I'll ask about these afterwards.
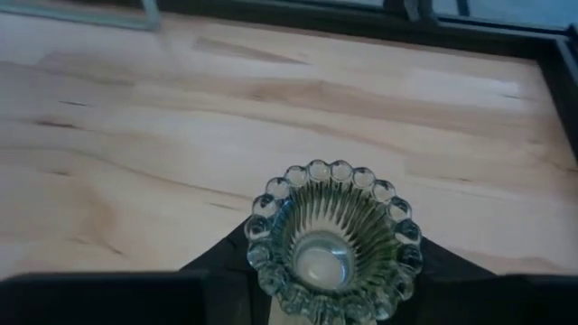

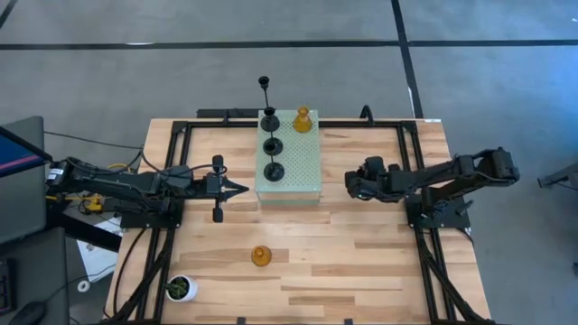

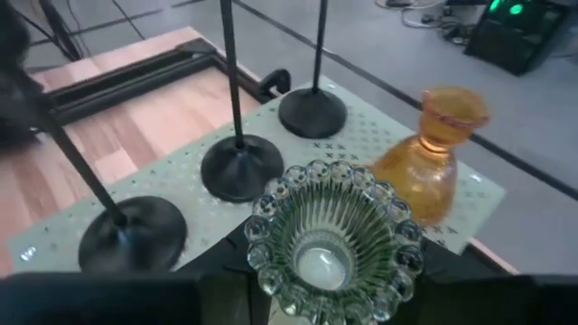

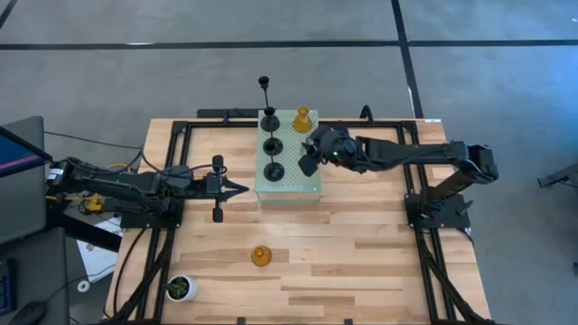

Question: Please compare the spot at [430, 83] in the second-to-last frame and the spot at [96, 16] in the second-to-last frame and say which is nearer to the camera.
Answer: the spot at [430, 83] in the second-to-last frame

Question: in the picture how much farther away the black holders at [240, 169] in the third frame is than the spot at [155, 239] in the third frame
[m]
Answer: around 0.031 metres

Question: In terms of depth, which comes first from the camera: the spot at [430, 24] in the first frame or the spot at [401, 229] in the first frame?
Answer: the spot at [401, 229] in the first frame

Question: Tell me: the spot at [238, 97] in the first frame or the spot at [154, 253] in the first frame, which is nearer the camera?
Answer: the spot at [154, 253] in the first frame

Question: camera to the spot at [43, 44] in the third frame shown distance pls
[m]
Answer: around 2.230 metres

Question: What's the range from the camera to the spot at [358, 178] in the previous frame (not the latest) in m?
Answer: around 0.079 metres

